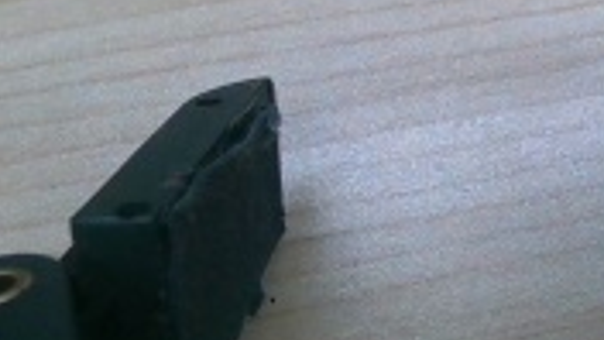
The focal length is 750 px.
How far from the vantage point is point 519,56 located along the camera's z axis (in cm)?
11.5

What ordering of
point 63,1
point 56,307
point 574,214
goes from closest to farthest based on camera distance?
point 56,307 < point 574,214 < point 63,1

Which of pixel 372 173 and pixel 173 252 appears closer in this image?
pixel 173 252

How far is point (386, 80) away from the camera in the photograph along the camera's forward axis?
0.385ft

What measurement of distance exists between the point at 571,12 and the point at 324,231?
54 millimetres

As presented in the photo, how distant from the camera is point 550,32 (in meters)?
0.116

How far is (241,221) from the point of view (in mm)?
83

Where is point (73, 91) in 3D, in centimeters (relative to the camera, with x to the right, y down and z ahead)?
(-3.5, -1.3, 12.6)

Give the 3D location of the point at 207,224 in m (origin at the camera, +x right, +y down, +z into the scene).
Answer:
(-0.009, 0.005, 0.075)

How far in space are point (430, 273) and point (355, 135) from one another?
24 millimetres

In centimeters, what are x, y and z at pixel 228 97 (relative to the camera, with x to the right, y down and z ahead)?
(-0.8, -0.9, 9.1)

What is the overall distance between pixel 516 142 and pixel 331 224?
0.030 meters

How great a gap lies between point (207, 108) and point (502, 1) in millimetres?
57

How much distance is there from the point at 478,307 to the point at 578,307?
0.014m

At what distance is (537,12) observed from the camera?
11.7 centimetres

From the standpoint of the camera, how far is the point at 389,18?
122 millimetres

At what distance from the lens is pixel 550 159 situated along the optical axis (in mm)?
108

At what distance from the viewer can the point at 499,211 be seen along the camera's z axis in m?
0.106

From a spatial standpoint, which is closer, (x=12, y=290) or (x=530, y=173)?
(x=12, y=290)

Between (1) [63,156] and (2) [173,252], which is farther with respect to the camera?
(1) [63,156]

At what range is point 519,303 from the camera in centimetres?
10.1

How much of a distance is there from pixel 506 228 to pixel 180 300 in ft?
0.173

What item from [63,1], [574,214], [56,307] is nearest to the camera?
[56,307]
